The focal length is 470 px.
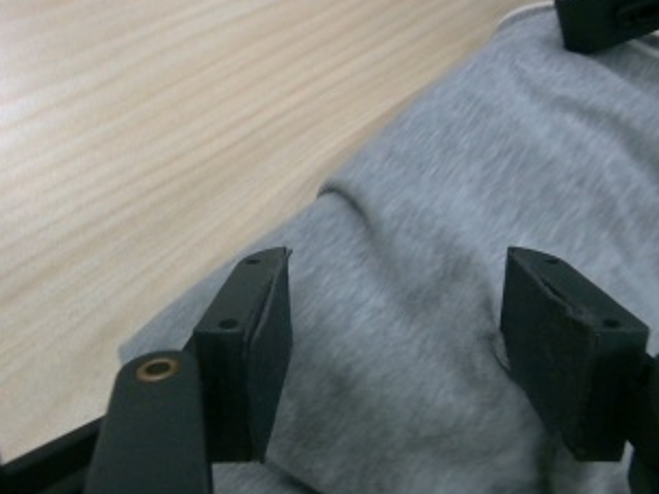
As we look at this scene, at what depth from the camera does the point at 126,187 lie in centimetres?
17.0

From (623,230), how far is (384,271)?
0.088 metres

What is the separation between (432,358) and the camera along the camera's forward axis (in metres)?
0.108

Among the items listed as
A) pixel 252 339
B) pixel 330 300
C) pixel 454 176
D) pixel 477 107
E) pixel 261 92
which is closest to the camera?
pixel 252 339

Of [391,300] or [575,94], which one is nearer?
[391,300]

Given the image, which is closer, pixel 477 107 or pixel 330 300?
pixel 330 300

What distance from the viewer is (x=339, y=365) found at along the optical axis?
0.104 meters

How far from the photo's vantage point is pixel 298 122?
19.6 cm

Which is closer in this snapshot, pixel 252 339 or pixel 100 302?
pixel 252 339

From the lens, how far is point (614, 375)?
64mm

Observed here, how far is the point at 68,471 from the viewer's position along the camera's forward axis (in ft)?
0.208

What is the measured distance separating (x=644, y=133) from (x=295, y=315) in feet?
0.462

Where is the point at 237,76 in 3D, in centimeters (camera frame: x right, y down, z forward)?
(-3.9, -7.3, 20.5)

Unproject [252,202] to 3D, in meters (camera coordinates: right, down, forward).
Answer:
(-0.028, -0.016, 0.173)

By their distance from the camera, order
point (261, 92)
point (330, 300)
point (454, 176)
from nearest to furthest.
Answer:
point (330, 300) → point (454, 176) → point (261, 92)

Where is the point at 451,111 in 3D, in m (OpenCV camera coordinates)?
(0.041, -0.045, 0.154)

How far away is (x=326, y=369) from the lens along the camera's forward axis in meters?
0.104

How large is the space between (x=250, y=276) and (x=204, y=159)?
0.348ft

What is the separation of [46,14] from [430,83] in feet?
0.563

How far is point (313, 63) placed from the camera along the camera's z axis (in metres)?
0.215

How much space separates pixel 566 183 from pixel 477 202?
37 mm

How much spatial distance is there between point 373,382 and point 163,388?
0.052 meters

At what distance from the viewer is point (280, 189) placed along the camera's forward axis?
0.582 feet
